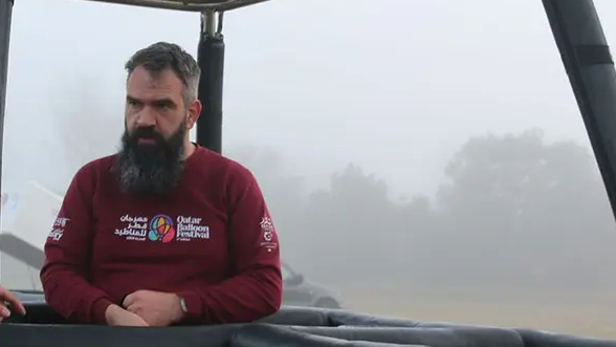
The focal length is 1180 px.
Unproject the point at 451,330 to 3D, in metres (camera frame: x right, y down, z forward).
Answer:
(0.28, 0.31, 2.40)

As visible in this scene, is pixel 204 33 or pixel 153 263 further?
pixel 204 33

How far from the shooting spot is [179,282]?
2.58 meters

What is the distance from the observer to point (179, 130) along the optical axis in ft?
8.86

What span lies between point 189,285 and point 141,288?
10cm

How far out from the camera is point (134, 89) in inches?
107

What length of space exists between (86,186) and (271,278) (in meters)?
0.50

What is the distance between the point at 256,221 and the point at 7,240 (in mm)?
8105

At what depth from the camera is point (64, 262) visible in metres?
2.65

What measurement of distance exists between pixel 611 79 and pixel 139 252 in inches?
41.9

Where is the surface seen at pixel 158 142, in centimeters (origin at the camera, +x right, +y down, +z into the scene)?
(-34, -7, 267)

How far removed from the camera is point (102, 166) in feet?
9.06

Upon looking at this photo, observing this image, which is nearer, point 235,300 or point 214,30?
point 235,300

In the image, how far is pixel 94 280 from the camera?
264 cm

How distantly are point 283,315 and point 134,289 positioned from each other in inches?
22.6

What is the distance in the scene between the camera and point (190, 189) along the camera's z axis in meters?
2.67

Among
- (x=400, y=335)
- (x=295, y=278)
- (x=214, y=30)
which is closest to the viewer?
(x=400, y=335)

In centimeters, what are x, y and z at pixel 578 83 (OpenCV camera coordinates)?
(48, -16, 219)

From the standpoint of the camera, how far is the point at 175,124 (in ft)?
8.84

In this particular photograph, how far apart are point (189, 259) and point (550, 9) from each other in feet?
3.08

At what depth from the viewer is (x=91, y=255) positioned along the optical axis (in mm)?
2678

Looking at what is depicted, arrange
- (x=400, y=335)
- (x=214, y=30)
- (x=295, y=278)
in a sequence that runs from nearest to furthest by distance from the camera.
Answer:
(x=400, y=335)
(x=214, y=30)
(x=295, y=278)

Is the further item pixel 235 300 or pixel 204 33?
pixel 204 33
